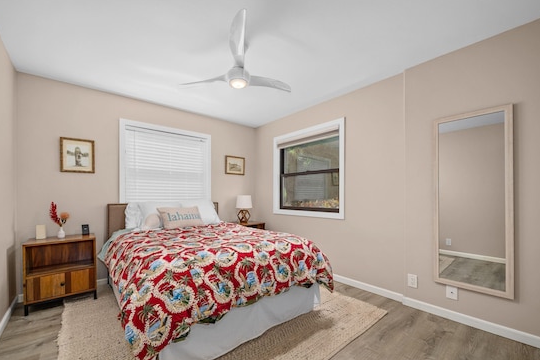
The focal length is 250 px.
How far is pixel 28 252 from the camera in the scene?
96.6 inches

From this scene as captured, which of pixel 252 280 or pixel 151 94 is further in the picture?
pixel 151 94

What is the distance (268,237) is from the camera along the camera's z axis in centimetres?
245

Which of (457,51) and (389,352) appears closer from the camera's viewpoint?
(389,352)

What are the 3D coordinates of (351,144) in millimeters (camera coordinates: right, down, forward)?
(1077, -463, 3415)

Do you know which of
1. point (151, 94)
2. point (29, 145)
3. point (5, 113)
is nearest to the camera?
point (5, 113)

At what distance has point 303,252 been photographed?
2.33 metres

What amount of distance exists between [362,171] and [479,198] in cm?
120

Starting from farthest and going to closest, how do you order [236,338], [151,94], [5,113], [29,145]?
1. [151,94]
2. [29,145]
3. [5,113]
4. [236,338]

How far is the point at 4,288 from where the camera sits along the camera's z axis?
214cm

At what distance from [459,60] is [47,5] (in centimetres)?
350

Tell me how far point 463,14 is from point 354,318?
270cm

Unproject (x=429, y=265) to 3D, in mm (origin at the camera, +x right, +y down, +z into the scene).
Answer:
(1621, 880, 2596)

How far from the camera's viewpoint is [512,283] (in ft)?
6.90

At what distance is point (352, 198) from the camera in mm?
3372

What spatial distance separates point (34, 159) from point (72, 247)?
1098mm

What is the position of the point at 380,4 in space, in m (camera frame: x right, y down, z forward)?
(0.80, -1.27, 1.92)

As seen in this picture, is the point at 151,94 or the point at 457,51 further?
the point at 151,94

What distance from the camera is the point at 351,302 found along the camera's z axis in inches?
108

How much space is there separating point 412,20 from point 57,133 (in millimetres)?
3839

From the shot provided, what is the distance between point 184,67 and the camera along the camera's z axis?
2702 millimetres

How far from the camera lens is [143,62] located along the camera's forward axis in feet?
8.52

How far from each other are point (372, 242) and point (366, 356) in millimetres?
1509
